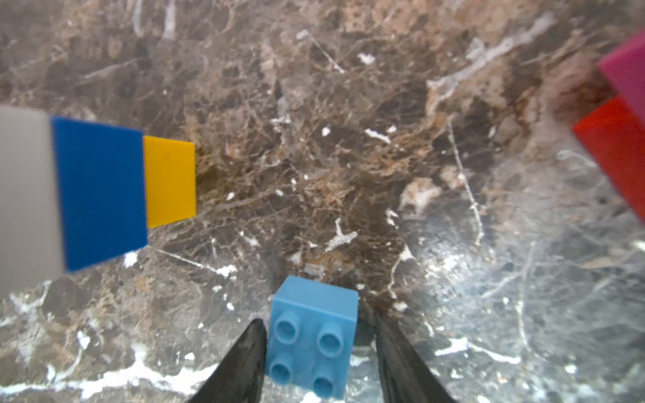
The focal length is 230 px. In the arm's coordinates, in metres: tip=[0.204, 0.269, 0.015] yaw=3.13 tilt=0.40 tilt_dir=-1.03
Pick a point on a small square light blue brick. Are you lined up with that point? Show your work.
Small square light blue brick: pixel (314, 335)
Spot straight below the gripper: (322, 329)
Gap right in the picture: about -0.001 m
Gap up in the picture: about 0.006 m (as if seen from straight overhead; perspective puts the point's pixel below the landing spot)
Picture right, in the arm's axes = (cos(yaw), sin(yaw)) = (cos(3.13), sin(3.13)) = (-1.000, 0.012)
Picture up, in the arm's axes = (-sin(yaw), cos(yaw)) = (-0.012, -1.000)
Move = gap right * picture right + gap up * picture up = -0.001 * (-1.000, 0.012) + 0.006 * (-0.012, -1.000) = (0.001, -0.006) m
Target = tip + move = (0.204, 0.269) + (0.001, -0.006) = (0.205, 0.263) m
Distance to move = sqrt(0.001^2 + (-0.006)^2) = 0.006 m
Lined up (within 0.02 m)? 0.006 < 0.02, so yes
